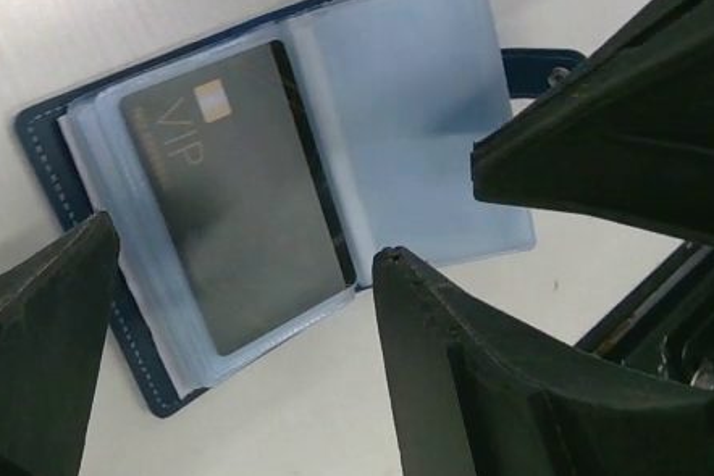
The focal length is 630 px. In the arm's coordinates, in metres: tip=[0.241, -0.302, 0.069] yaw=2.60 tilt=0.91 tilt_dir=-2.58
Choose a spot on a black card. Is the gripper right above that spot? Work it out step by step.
Black card: at (220, 133)
Spot straight below the gripper: (181, 235)
Gap right in the picture ~ 0.012 m
Gap up in the picture ~ 0.031 m
Picture right, in the arm's axes = (cos(yaw), sin(yaw)) = (cos(2.60), sin(2.60)) = (-0.857, 0.516)
Picture up, in the arm's axes = (-sin(yaw), cos(yaw)) = (-0.516, -0.857)
Move = gap right * picture right + gap up * picture up = 0.012 * (-0.857, 0.516) + 0.031 * (-0.516, -0.857) = (-0.026, -0.020) m
New position = tip + move = (0.241, -0.302) + (-0.026, -0.020) = (0.215, -0.322) m
Length of the move = sqrt((-0.026)**2 + (-0.020)**2) = 0.033 m
Lined up (within 0.02 m)? 0.033 >= 0.02, so no
